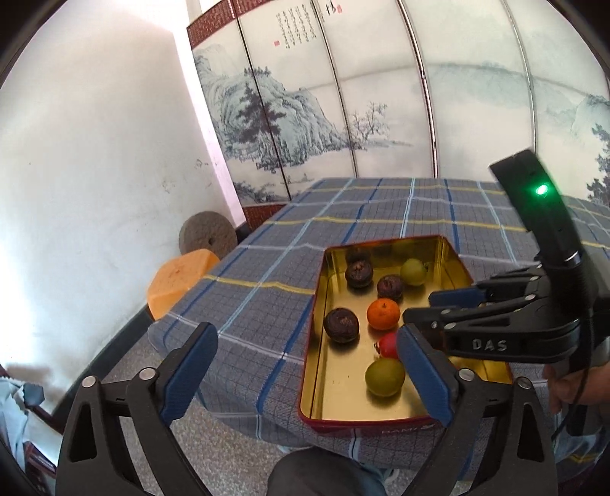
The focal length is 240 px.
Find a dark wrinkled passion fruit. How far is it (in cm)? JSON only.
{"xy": [358, 274], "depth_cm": 31.6}
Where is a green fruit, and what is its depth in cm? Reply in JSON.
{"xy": [384, 377], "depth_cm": 17.9}
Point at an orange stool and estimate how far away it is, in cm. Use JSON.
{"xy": [178, 274], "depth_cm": 84.5}
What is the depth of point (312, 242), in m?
0.459
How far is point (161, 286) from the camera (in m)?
0.807
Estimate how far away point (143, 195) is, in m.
1.261
